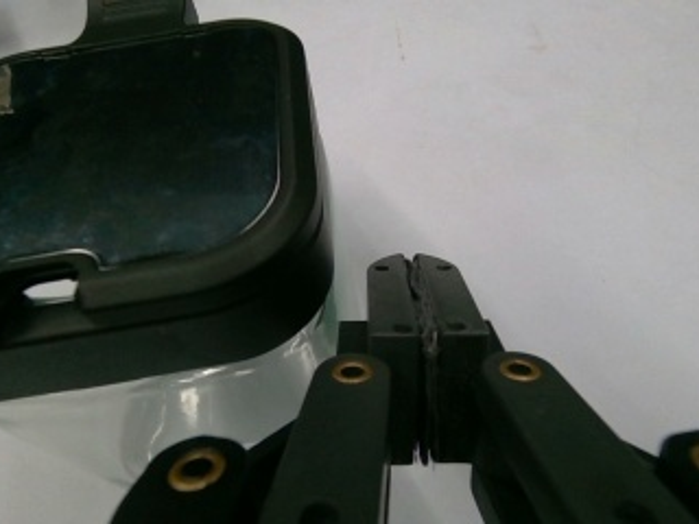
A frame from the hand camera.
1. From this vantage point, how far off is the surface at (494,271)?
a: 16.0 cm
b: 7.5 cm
a
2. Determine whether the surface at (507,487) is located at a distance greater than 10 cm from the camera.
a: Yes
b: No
b
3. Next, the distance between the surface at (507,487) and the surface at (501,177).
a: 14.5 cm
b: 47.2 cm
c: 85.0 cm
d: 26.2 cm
a
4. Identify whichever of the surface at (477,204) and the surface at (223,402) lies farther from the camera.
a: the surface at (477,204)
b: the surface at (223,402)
a
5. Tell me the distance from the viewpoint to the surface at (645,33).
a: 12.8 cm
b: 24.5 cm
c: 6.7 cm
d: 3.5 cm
b
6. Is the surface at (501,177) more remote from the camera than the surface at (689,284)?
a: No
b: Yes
b
